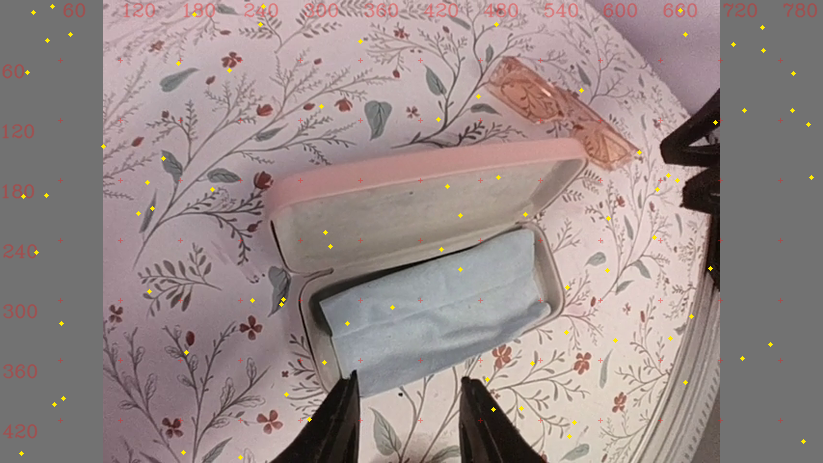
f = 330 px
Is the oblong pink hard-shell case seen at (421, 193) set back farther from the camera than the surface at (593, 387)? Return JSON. {"value": false}
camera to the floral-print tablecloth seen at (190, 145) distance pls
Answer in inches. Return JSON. {"value_in": 7.1}
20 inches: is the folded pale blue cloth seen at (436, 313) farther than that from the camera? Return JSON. {"value": false}
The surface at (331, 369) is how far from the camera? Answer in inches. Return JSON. {"value_in": 6.5}
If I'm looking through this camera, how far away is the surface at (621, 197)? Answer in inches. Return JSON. {"value_in": 10.5}
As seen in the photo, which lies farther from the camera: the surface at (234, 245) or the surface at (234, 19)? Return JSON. {"value": "surface at (234, 19)"}
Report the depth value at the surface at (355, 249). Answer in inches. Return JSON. {"value_in": 6.5}
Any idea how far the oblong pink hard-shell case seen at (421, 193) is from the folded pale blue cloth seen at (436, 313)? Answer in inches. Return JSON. {"value_in": 3.2}
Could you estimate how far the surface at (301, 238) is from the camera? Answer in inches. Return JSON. {"value_in": 5.3}
